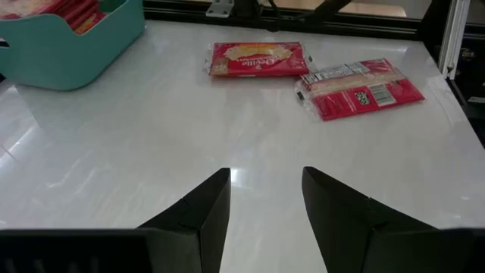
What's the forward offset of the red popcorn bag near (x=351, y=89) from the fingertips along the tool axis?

0.271 m ahead.

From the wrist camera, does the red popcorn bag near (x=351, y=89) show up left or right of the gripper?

Right.

